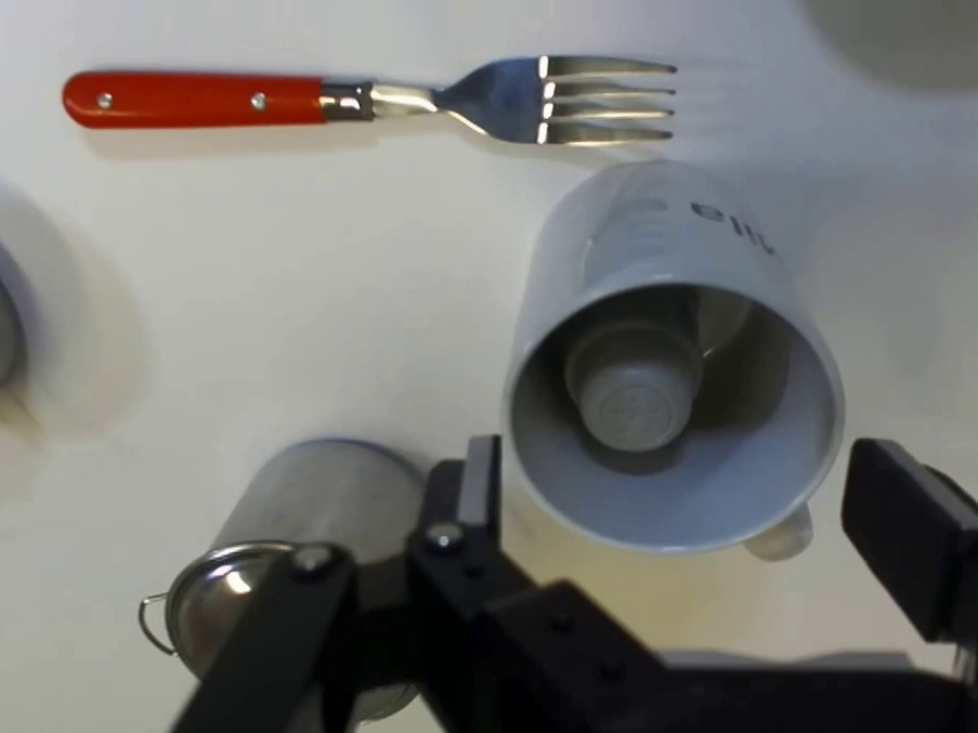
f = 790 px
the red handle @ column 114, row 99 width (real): 1.6 centimeters
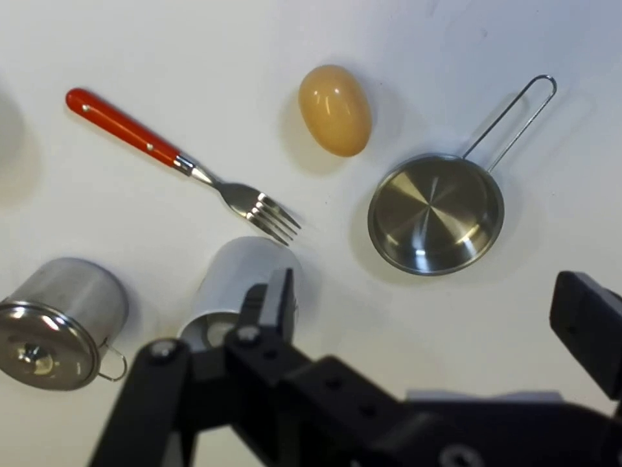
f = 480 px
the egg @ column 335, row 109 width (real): 4.4 centimeters
